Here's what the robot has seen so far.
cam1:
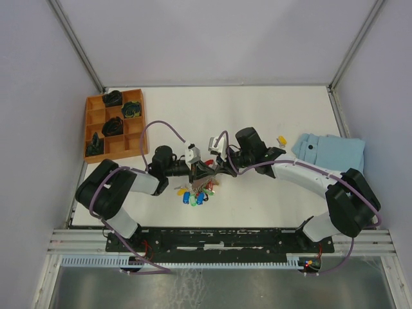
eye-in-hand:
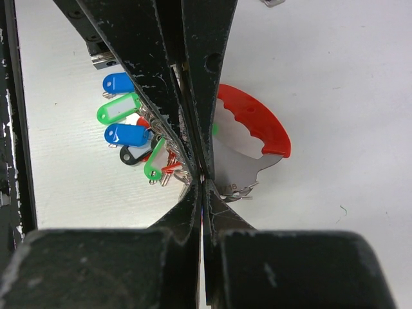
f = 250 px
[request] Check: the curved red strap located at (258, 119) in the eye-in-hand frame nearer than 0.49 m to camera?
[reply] Yes.
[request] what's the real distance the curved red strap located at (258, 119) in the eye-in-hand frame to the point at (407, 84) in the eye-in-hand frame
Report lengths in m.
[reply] 0.179 m.
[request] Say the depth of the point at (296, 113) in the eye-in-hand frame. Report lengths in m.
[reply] 0.253 m.
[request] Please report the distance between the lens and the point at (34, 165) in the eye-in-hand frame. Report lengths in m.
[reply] 0.258 m.
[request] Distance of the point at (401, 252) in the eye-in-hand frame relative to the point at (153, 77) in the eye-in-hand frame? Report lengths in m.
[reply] 0.278 m.
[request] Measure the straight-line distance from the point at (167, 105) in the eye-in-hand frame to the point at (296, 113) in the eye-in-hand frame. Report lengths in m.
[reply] 0.178 m.
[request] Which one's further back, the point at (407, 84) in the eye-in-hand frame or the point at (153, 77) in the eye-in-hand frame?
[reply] The point at (407, 84) in the eye-in-hand frame.
